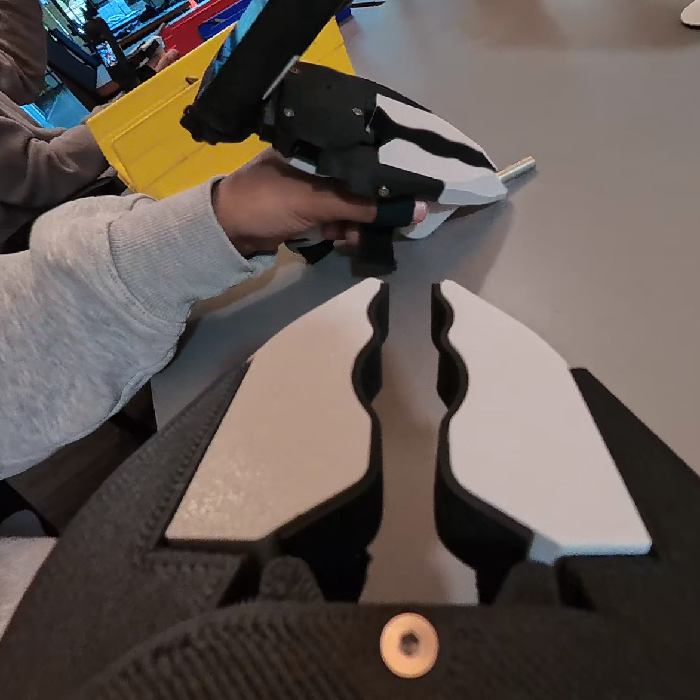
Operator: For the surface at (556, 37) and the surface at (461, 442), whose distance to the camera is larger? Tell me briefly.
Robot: The surface at (556, 37) is further away.
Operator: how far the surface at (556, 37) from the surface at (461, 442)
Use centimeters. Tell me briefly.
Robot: approx 49.2 centimetres
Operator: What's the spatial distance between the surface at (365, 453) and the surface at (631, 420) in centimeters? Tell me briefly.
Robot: Approximately 4.7 centimetres.
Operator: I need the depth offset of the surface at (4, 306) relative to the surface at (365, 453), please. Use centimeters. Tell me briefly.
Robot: The surface at (4, 306) is farther by 23.3 centimetres.
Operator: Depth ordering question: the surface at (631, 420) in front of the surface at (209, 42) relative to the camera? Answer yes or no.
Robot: Yes
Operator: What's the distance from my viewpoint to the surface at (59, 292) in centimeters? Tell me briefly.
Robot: Around 30.7 centimetres.
